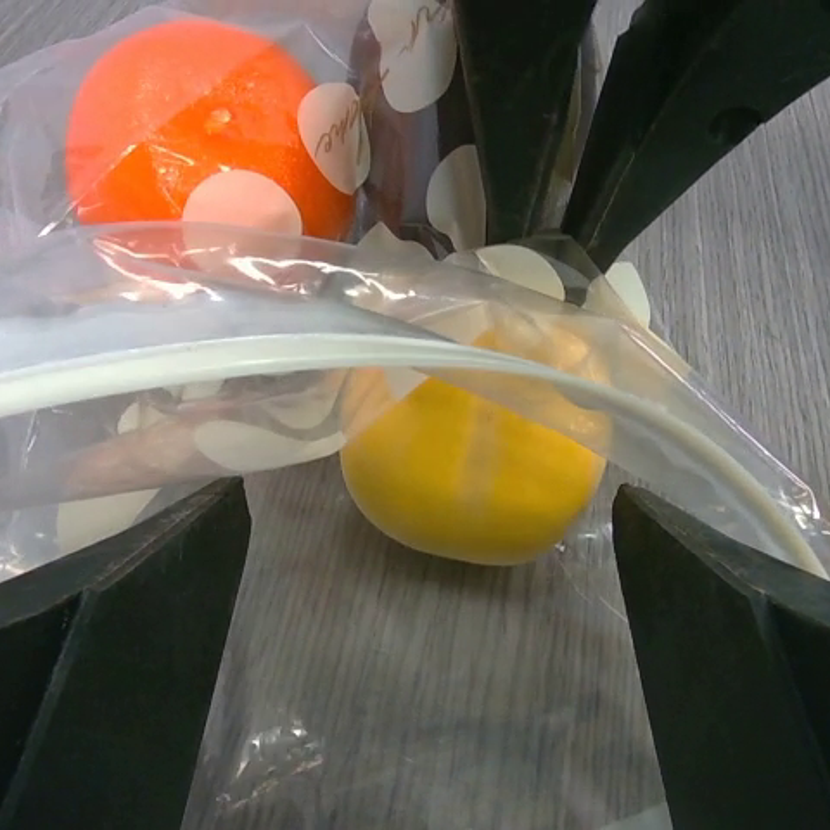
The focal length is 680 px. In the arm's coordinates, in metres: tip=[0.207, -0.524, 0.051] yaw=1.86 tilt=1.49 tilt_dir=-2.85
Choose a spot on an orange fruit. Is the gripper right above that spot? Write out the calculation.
Orange fruit: at (464, 479)
Where the gripper would land: (429, 495)
Gap right in the picture ≈ 0.007 m
Gap up in the picture ≈ -0.005 m (as if seen from straight overhead; perspective puts the point's pixel above the landing spot)
Picture right, in the arm's axes = (cos(yaw), sin(yaw)) = (cos(1.86), sin(1.86)) = (-0.285, 0.958)
Picture up, in the arm's axes = (-sin(yaw), cos(yaw)) = (-0.958, -0.285)
Move = gap right · picture right + gap up · picture up = 0.007 · (-0.285, 0.958) + (-0.005) · (-0.958, -0.285) = (0.003, 0.008) m
New position = tip + move = (0.207, -0.524) + (0.003, 0.008) = (0.210, -0.516) m
Length of the move = √(0.003² + 0.008²) = 0.009 m
Lined up (within 0.02 m)? 0.009 < 0.02, so yes
